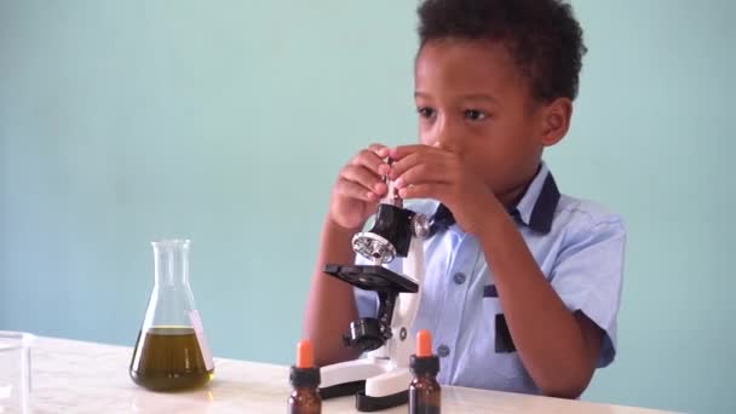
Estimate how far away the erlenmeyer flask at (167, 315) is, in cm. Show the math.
Edge pixels: (172, 239), (171, 391)
Actual span ≈ 18.4 cm
Span in the image = √((172 - 171)² + (391 - 239)²) = 152 px
Focal length ≈ 910 px
Depth = focal length × actual span / span in the image = 910 × 18.4 / 152 = 110.2 cm
